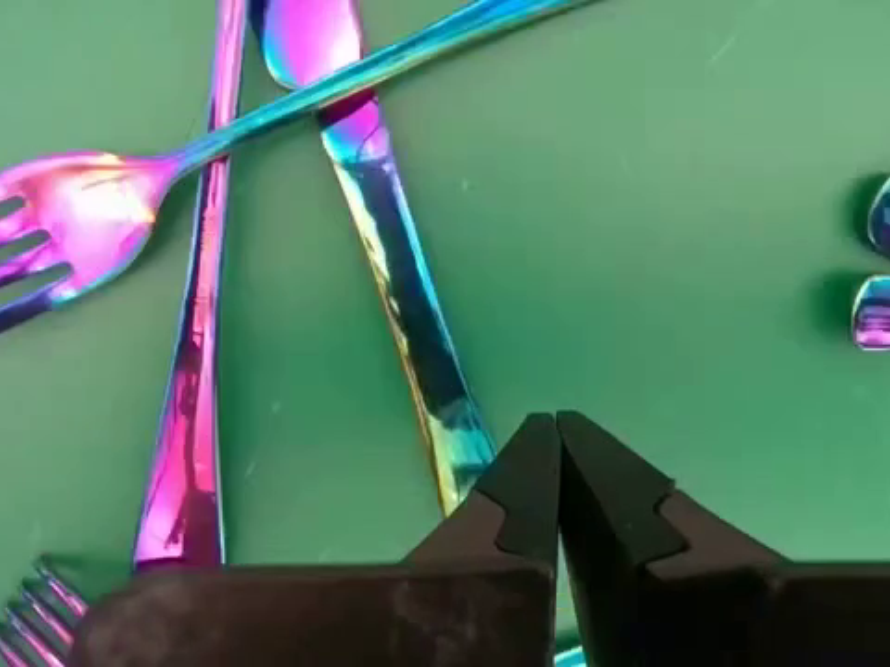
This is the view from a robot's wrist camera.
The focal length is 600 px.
Prompt: What advance is still needed to bring the fingertips level with the fork located at column 54, row 223, in mm? Return JSON.
Response: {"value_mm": 21}

Prompt: What advance is still needed to bring the fingertips level with the knife located at column 390, row 243, in mm? Return JSON.
Response: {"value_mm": 36}

Prompt: Does the end effector need a leftward or rightward shift to align with the fork located at column 54, row 223? Return JSON.
Response: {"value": "left"}

